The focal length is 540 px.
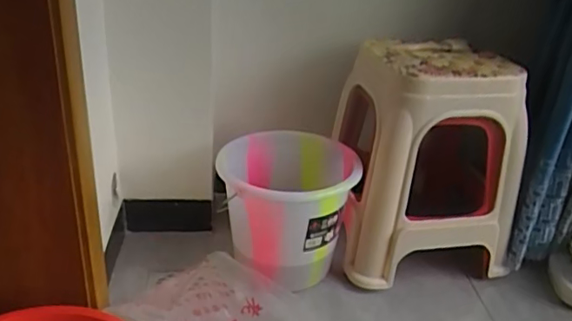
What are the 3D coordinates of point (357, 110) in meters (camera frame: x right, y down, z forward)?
(0.175, -0.122, 1.331)

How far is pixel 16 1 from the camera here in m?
0.673

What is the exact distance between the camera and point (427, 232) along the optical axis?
1124 millimetres

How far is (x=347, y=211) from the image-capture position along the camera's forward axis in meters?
1.198

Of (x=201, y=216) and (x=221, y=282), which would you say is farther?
(x=201, y=216)

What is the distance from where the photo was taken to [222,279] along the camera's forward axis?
1.086 metres

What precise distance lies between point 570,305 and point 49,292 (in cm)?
102.8

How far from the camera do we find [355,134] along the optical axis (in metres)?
1.401

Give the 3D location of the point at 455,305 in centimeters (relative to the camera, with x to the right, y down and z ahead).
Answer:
(37.2, 31.9, 119.3)

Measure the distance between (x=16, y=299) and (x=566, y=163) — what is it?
1.127 m

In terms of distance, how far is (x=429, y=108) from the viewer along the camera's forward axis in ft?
3.433

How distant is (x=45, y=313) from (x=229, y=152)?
457 millimetres

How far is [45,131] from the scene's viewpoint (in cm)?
81.9

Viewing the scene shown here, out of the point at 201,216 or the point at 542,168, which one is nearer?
the point at 542,168

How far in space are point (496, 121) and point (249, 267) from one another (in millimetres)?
584

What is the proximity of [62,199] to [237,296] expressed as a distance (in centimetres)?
37.5

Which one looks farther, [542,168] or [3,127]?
[542,168]

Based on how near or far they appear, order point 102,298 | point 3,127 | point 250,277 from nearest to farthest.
point 3,127
point 102,298
point 250,277

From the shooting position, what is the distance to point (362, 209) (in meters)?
1.180

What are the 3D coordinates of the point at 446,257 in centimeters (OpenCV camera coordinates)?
(35.6, 21.5, 121.0)

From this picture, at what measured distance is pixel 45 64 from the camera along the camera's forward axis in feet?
2.408

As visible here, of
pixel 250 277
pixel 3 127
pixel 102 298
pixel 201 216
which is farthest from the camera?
pixel 201 216

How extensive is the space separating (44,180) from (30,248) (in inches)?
6.19
